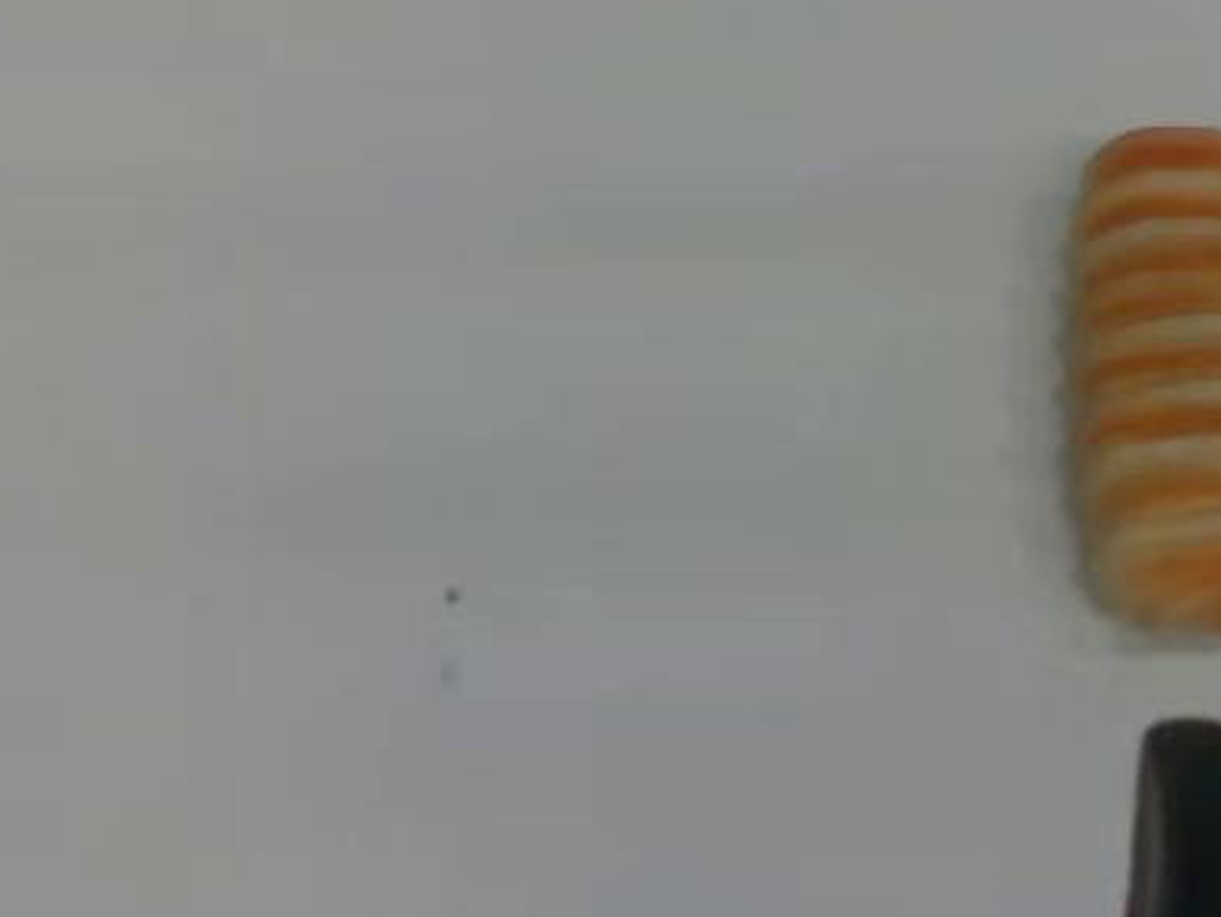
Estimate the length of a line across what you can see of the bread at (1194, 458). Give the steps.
Actual span ≈ 14.4 cm
Endpoints: (1179, 129), (1203, 640)
Span in the image = √((1203 − 1179)² + (640 − 129)²) = 512 px
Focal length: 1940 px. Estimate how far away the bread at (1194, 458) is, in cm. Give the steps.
Depth = focal length × actual span ÷ span in the image = 1940 × 14.4 ÷ 512 = 54.6 cm
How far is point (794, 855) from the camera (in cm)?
48.4
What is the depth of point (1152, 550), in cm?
48.7
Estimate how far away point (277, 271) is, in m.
0.559
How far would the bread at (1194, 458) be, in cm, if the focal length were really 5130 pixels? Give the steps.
Depth = focal length × actual span ÷ span in the image = 5130 × 14.4 ÷ 512 = 144.3 cm
